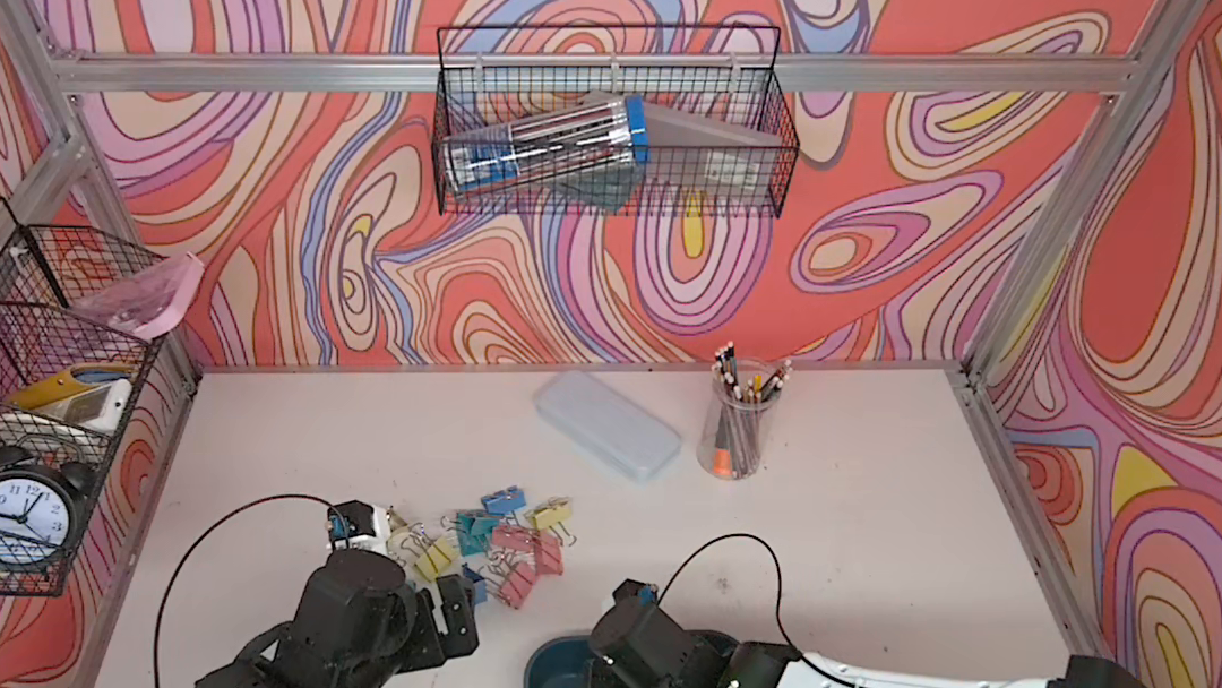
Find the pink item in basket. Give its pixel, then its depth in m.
(147, 303), 0.785 m
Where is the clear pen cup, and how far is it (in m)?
(745, 394), 0.974 m
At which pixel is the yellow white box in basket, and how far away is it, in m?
(97, 396), 0.755 m
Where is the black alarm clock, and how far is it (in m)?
(19, 516), 0.687 m
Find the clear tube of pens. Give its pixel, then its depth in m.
(614, 134), 0.794 m
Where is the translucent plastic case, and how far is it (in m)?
(613, 427), 1.138 m
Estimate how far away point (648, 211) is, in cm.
107.9
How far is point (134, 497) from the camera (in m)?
1.13
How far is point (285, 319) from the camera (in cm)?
119.6
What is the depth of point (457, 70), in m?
0.89
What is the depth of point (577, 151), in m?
0.80
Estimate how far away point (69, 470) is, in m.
0.72
